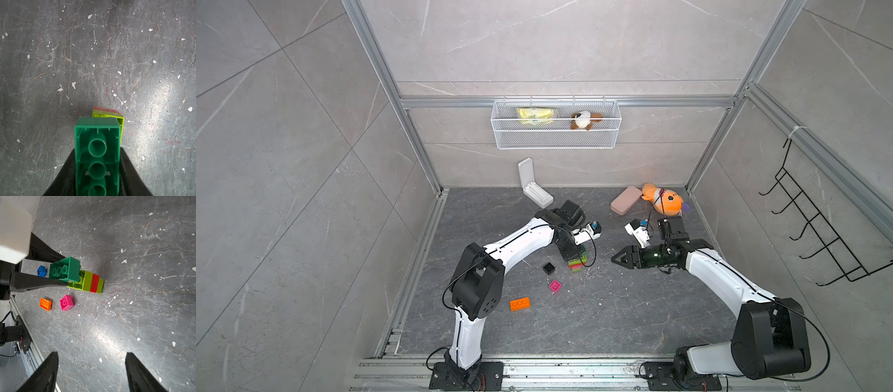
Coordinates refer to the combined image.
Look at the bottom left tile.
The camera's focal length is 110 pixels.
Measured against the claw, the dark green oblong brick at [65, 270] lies left.
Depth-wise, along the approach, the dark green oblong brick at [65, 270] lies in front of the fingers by 105 millimeters.
